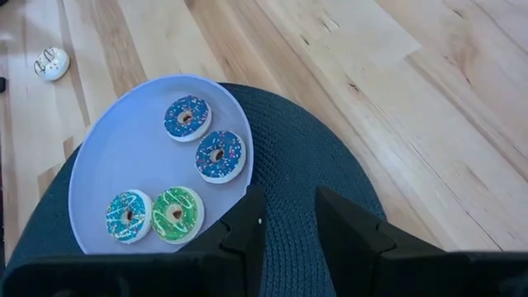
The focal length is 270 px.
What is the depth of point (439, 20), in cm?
25.1
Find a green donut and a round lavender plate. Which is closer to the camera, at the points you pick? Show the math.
Green donut: pixel (178, 211), depth ≈ 23.3 cm
Round lavender plate: pixel (130, 157), depth ≈ 28.4 cm
Compare the depths: 23.3 < 28.4
Closer to the camera: green donut
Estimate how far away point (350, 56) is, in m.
0.26
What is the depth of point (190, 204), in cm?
23.2
